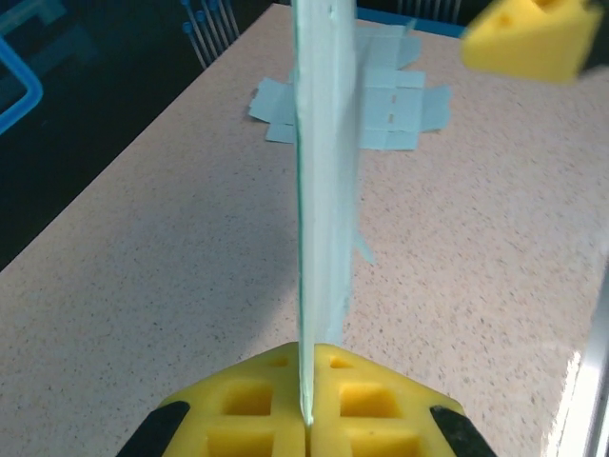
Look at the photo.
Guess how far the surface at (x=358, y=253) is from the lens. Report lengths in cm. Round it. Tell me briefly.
The surface at (x=358, y=253) is at a depth of 47 cm.

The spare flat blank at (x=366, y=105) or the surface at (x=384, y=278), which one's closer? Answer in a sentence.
From the camera's viewpoint, the closer of the surface at (x=384, y=278) and the spare flat blank at (x=366, y=105) is the surface at (x=384, y=278).

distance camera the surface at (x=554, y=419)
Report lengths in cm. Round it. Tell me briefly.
The surface at (x=554, y=419) sits 35 cm from the camera.

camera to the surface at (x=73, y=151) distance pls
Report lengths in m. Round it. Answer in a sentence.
The surface at (x=73, y=151) appears at a camera distance of 0.56 m.

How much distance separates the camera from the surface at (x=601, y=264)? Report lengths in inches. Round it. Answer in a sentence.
The estimated depth of the surface at (x=601, y=264) from the camera is 16 in.

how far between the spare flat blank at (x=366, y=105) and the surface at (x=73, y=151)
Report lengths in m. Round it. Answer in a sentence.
From the spare flat blank at (x=366, y=105) to the surface at (x=73, y=151) it is 0.46 m.

